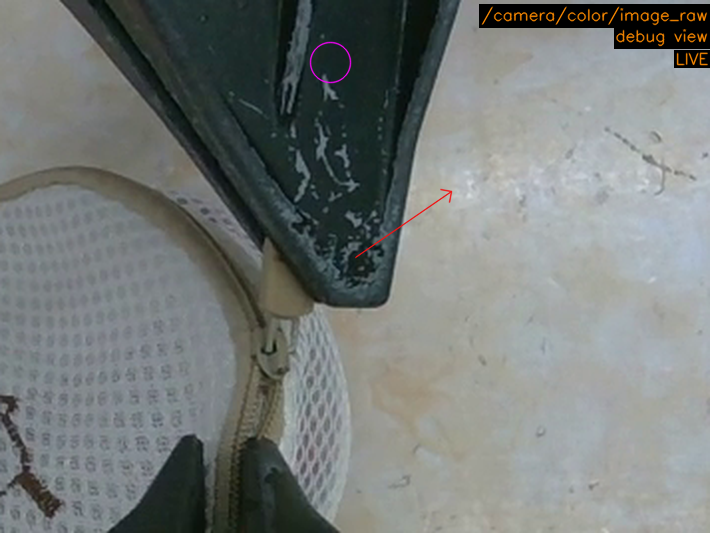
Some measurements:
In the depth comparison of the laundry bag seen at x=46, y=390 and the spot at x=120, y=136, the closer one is the laundry bag seen at x=46, y=390.
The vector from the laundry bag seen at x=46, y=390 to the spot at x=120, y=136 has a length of 15 centimeters.
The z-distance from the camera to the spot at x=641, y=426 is 28 centimeters.
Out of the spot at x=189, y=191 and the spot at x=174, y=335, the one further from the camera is the spot at x=189, y=191.
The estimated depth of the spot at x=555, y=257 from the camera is 29 centimeters.
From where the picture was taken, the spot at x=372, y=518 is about 27 centimeters away.
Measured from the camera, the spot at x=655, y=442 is 28 centimeters away.
